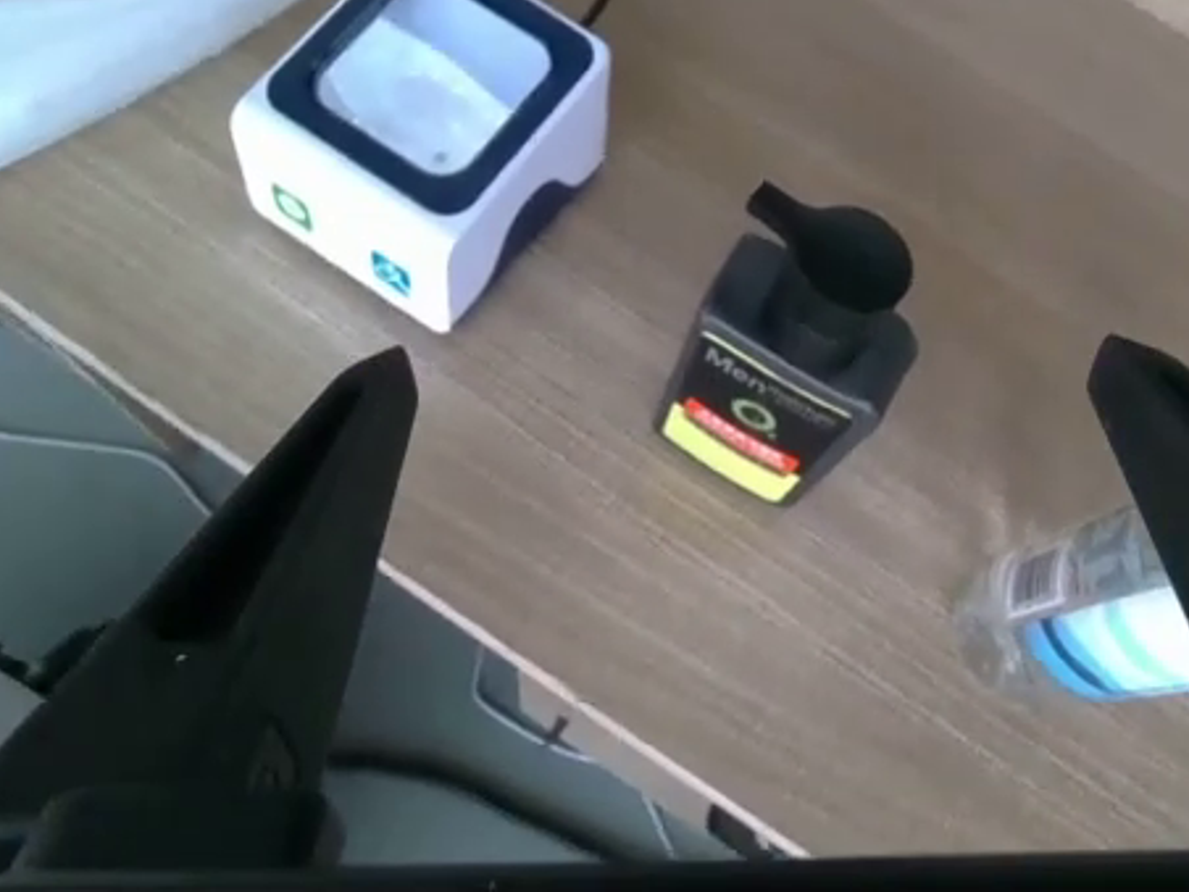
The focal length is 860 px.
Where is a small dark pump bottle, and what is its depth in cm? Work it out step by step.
Position in the image: (798, 356)
Edges: (703, 303), (894, 390)
Apparent size = √((894 − 703)² + (390 − 303)²) = 210 px
Physical size ≈ 6.2 cm
Distance = focal length × physical size / apparent size = 860 × 6.2 / 210 = 25.4 cm
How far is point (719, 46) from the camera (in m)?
0.41
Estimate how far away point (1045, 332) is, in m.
0.39
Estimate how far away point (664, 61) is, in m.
0.40
